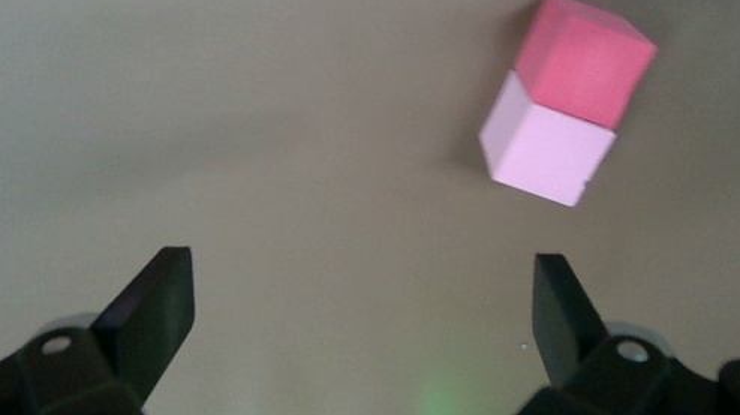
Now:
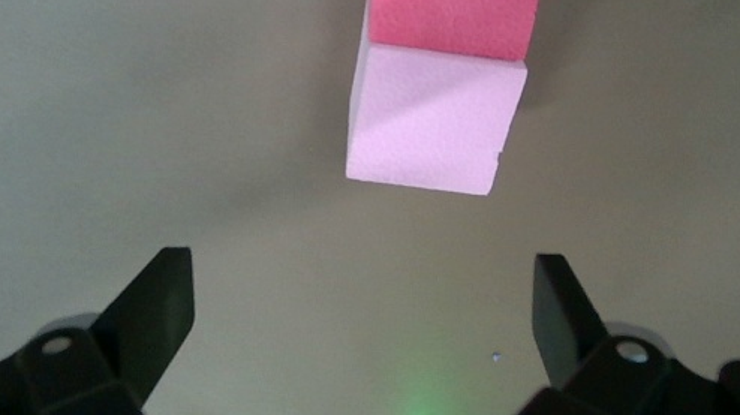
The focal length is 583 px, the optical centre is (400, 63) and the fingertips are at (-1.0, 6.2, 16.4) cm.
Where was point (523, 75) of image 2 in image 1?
[610, 137]
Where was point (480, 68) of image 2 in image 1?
[587, 128]
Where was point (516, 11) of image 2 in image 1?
[613, 100]
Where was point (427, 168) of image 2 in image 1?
[541, 182]
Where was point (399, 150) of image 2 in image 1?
[528, 167]
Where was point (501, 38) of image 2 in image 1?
[601, 113]
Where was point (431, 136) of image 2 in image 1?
[549, 163]
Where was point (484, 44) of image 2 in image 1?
[592, 115]
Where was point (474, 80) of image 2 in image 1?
[582, 134]
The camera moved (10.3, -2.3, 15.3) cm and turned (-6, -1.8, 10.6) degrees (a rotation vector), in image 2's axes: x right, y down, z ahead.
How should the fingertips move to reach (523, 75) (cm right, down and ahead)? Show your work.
Same point in image 1: (610, 137)
Lens distortion: small
Corrected for the turn = (610, 137) rotated by (6, 1.8, -10.6) degrees = (634, 35)
Disparity in x = 634 - 523 = 111 px
Pixels from centre = 634 - 400 = 234 px
Depth = (focal length * move right - pixels from centre * move ahead) / disparity = (583 * 10.3 - 234 * 15.3) / 111 = (6004.9 - 3580.2) / 111 = 2424.7 / 111 = 21.8 cm
Right of the camera = (x - centre x) * depth / focal length = (523 - 400) * 21.8 / 583 = 4.6 cm
Down from the camera = (y - centre y) * depth / focal length = (75 - 63) * 21.8 / 583 = 0.4 cm
From the fingertips = (right, down, depth) - fingertips = (4.6, 0.4, 21.8) - (-1.0, 6.2, 16.4) = (5.6, -5.8, 5.4) cm
Would closing now pinch that exact spot? no
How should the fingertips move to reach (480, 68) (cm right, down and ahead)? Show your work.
Same point in image 1: (587, 128)
Lens distortion: small
Corrected for the turn = (587, 128) rotated by (6, 1.8, -10.6) degrees = (610, 30)
Disparity in x = 610 - 480 = 130 px
Pixels from centre = 610 - 400 = 210 px
Depth = (focal length * move right - pixels from centre * move ahead) / disparity = (583 * 10.3 - 210 * 15.3) / 130 = (6004.9 - 3213) / 130 = 2791.9 / 130 = 21.5 cm
Right of the camera = (x - centre x) * depth / focal length = (480 - 400) * 21.5 / 583 = 3.0 cm
Down from the camera = (y - centre y) * depth / focal length = (68 - 63) * 21.5 / 583 = 0.2 cm
From the fingertips = (right, down, depth) - fingertips = (3.0, 0.2, 21.5) - (-1.0, 6.2, 16.4) = (4.0, -6.0, 5.1) cm
Would closing now pinch that exact spot? no
